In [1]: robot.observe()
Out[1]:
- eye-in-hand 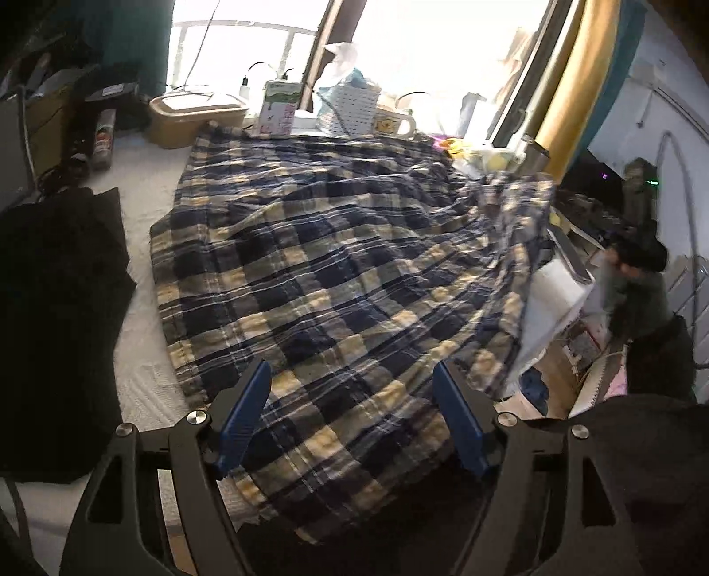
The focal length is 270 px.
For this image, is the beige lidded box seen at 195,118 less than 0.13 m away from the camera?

No

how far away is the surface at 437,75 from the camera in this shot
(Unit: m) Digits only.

1.679

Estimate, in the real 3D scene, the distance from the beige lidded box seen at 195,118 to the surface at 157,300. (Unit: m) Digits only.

0.298

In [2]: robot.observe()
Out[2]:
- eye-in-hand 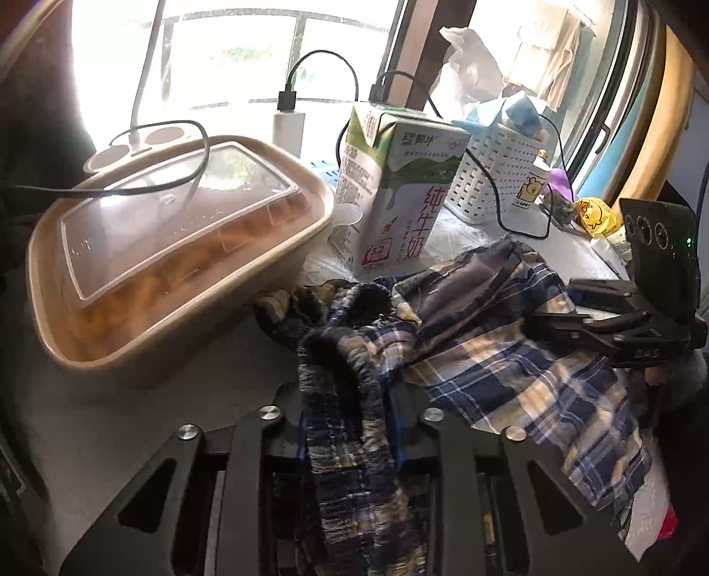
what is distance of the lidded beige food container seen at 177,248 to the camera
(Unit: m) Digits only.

0.091

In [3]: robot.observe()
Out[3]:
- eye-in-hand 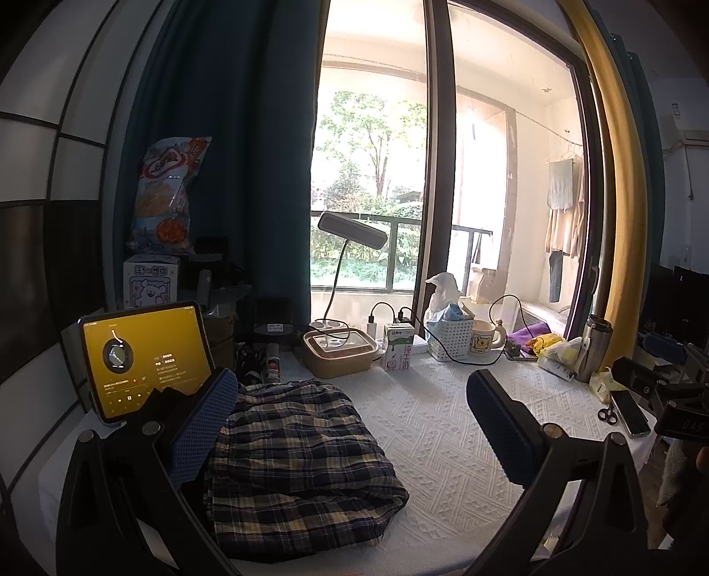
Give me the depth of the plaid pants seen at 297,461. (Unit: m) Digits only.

0.264

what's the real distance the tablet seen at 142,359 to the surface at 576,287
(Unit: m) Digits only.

1.529

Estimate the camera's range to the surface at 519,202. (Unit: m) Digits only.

2.045

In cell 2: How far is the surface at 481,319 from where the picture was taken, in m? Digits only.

0.149

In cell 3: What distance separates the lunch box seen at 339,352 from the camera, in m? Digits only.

0.549

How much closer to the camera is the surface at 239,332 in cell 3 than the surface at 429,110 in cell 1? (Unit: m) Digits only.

1.437

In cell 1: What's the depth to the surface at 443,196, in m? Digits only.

0.355

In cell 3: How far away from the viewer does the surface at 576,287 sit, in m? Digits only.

0.943

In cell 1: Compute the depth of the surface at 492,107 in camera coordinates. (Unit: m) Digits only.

1.321

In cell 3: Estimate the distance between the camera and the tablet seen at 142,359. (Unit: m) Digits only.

0.333

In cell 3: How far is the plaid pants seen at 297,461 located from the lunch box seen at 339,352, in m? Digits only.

0.296

